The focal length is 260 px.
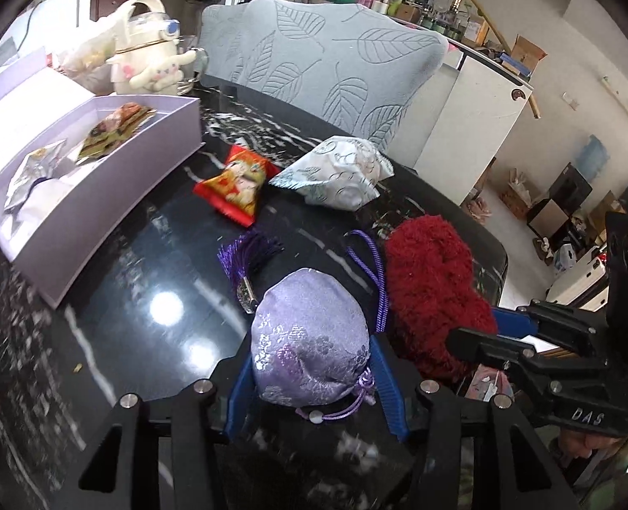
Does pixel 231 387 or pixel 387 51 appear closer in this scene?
pixel 231 387

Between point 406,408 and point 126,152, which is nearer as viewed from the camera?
point 406,408

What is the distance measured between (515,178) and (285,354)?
2647 millimetres

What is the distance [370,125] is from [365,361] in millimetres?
390

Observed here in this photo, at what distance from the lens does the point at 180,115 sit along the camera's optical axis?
0.193 meters

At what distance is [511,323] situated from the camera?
13.1 cm

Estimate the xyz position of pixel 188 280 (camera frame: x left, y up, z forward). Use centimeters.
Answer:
(8.3, -1.6, 15.7)

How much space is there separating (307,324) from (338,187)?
12.6cm

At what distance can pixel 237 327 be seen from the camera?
146 mm

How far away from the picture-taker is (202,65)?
12.04 inches

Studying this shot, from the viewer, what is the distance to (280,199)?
0.712 ft

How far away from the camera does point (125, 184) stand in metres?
0.165

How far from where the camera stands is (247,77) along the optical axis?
458mm

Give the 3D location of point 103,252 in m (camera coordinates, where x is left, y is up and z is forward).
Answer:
(0.165, 0.005, 0.154)

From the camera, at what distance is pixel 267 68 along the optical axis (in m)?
0.432

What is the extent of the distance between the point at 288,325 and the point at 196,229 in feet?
0.413

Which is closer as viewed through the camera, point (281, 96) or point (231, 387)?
point (231, 387)

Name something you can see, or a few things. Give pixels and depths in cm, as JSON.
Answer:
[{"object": "lilac box", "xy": [103, 194], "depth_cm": 14.4}, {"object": "lilac pouch", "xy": [309, 342], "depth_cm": 9.4}, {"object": "purple tassel", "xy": [246, 253], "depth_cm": 15.7}, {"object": "black table", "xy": [153, 253], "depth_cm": 16.2}]
